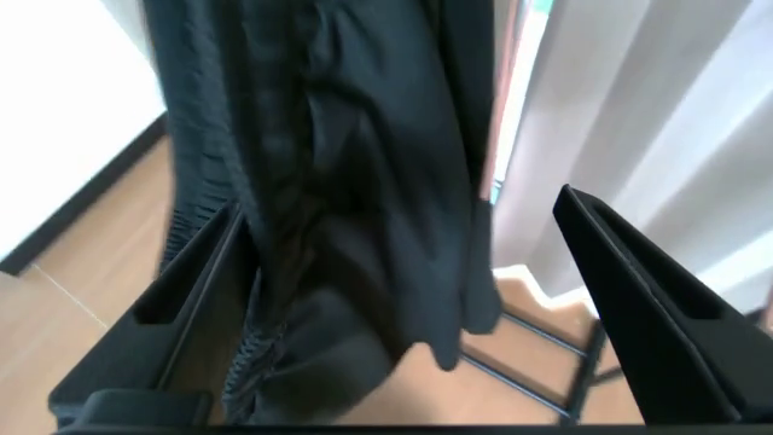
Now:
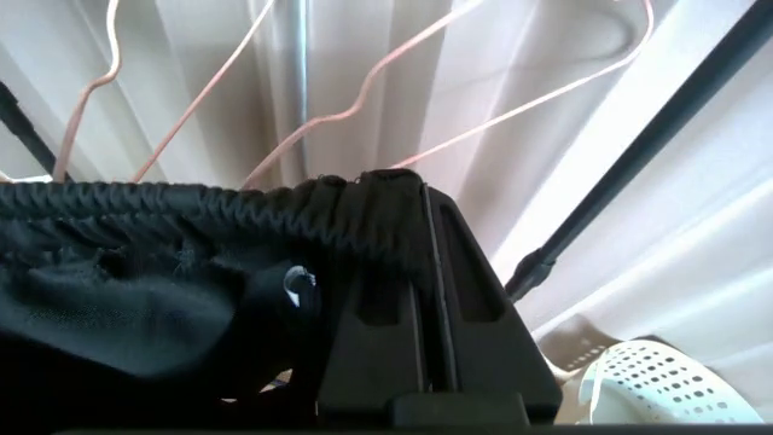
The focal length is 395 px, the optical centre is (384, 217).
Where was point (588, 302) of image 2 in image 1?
out of view
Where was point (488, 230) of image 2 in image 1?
[734, 214]
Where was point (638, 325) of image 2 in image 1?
out of view
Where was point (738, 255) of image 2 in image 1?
out of view
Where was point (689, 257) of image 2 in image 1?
out of view
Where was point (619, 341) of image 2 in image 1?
out of view
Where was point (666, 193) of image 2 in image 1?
out of view
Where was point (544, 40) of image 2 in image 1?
out of view
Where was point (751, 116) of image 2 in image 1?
out of view
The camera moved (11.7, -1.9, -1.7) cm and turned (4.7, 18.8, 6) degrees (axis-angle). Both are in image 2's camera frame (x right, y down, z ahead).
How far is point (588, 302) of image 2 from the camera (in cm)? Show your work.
Match in image 1: out of view, so can't triangulate
Depth: about 82.5 cm
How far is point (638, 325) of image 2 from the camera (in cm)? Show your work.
Match in image 1: out of view, so can't triangulate
Depth: about 88.1 cm
